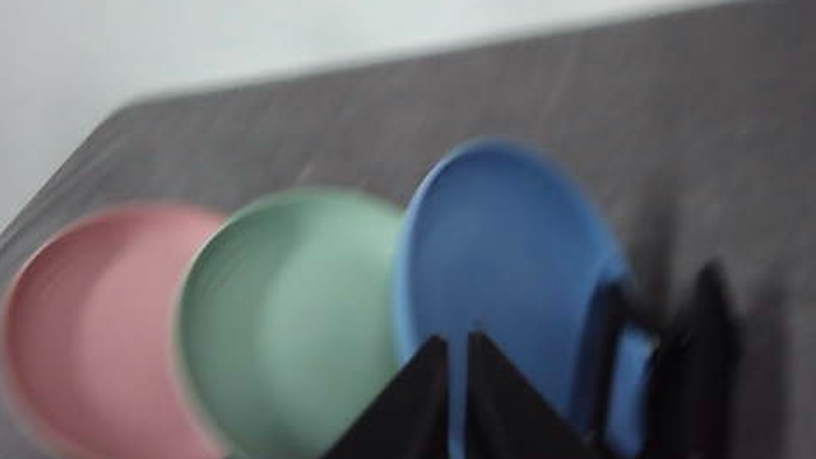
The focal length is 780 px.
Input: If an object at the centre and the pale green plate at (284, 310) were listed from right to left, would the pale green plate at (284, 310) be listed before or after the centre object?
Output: after
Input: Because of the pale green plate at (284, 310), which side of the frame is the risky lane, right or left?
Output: left
